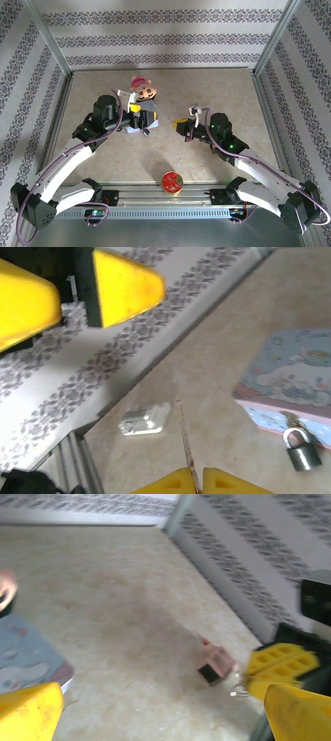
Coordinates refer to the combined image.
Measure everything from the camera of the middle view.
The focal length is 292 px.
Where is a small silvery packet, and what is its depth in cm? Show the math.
Location: (142, 418)
Edges: (143, 407), (147, 433)
Size in pixels = √((147 - 143)² + (433 - 407)²) = 26 px
Real size ≈ 5.2 cm
Depth = focal length · real size / size in pixels = 292 · 5.2 / 26 = 58.4 cm
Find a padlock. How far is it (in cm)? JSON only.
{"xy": [303, 453], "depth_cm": 32.7}
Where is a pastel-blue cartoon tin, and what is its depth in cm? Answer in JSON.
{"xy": [328, 383], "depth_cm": 31.1}
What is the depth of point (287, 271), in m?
0.69
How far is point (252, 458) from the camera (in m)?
0.39
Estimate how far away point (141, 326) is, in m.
0.75
